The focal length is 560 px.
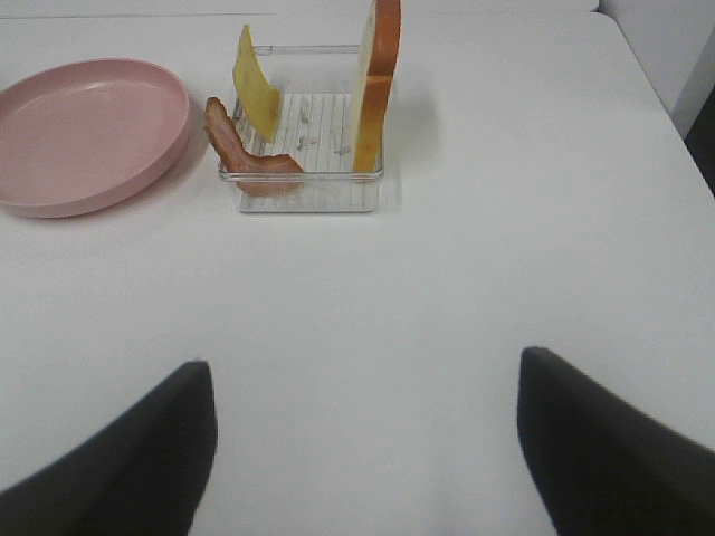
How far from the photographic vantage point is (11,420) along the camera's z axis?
1.197 feet

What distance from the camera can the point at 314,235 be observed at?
45.8cm

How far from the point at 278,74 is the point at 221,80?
0.238 feet

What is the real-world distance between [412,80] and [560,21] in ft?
0.68

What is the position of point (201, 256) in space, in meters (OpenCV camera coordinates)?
(-0.125, 0.007, 0.448)

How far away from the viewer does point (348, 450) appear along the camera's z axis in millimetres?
345

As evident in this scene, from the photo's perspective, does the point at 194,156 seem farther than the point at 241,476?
Yes

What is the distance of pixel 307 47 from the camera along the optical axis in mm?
546

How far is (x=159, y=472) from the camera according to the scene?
90 mm

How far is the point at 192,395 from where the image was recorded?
0.343 feet

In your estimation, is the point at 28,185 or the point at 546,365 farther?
the point at 28,185

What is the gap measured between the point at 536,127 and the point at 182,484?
1.654 ft

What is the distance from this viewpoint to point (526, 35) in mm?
636

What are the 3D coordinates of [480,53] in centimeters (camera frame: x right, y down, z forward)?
(13.5, -21.4, 61.8)

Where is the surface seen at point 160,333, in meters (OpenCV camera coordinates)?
(-0.142, 0.062, 0.403)

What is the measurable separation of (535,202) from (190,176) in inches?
11.98

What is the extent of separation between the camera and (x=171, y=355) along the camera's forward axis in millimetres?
391

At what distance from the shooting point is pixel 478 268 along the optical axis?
0.43 metres

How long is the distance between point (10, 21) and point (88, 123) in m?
0.26

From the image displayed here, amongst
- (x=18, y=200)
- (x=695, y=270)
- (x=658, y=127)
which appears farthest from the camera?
(x=658, y=127)

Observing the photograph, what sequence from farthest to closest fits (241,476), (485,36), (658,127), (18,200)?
(485,36) > (658,127) > (18,200) > (241,476)

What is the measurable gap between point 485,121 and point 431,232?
155mm

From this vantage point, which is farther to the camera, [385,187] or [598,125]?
[598,125]
